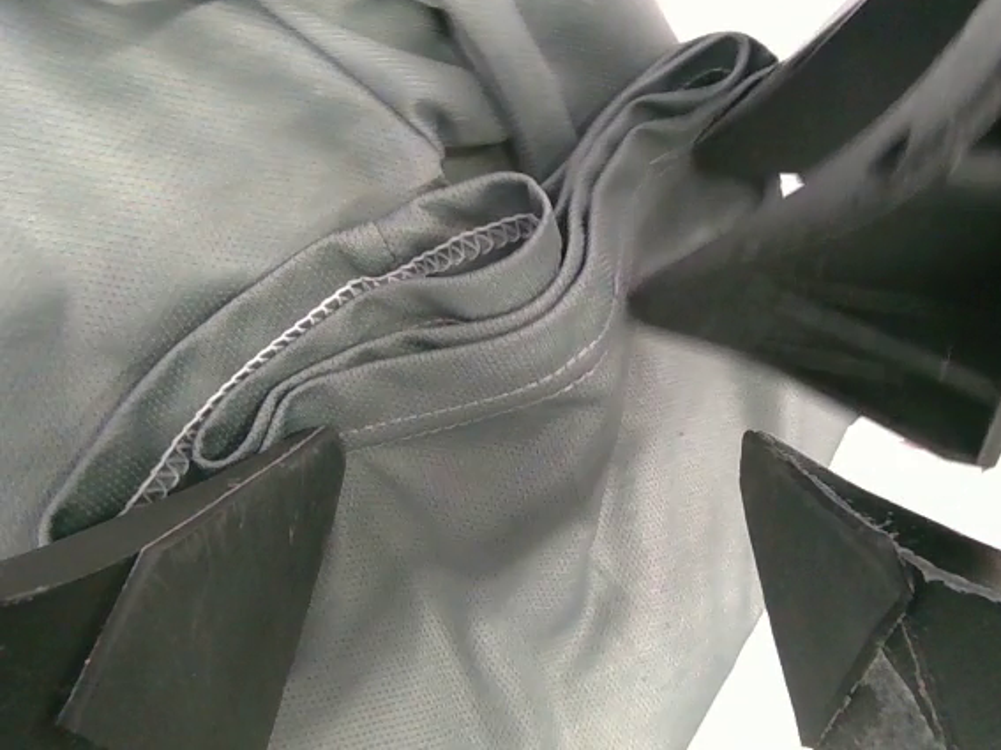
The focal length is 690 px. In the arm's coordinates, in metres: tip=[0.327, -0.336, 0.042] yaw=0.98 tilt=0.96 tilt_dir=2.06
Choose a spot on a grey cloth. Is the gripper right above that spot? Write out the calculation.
Grey cloth: pixel (346, 168)
Going straight down, the gripper lands at: (496, 432)
Offset right in the picture: about -0.035 m
Offset up in the picture: about 0.058 m
Picture right, in the arm's axes = (cos(yaw), sin(yaw)) = (cos(0.98), sin(0.98)) = (0.557, 0.830)
Picture up, in the arm's axes = (-sin(yaw), cos(yaw)) = (-0.830, 0.557)
Move = offset right * picture right + offset up * picture up = -0.035 * (0.557, 0.830) + 0.058 * (-0.830, 0.557) = (-0.068, 0.003) m
New position = tip + move = (0.327, -0.336) + (-0.068, 0.003) = (0.259, -0.333) m
Distance to move = sqrt((-0.068)^2 + 0.003^2) = 0.068 m
Lined up (within 0.02 m)? 0.068 >= 0.02, so no
